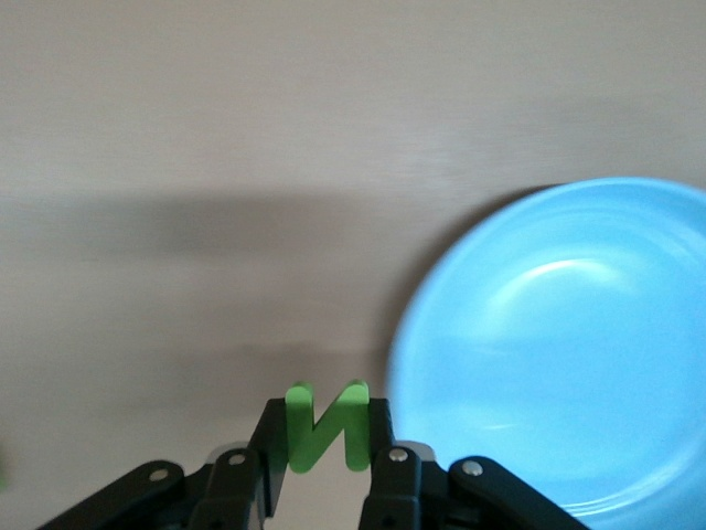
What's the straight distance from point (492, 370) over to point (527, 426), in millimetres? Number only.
37
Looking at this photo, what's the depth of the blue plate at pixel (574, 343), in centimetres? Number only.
21.1
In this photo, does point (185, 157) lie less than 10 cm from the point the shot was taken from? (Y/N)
N
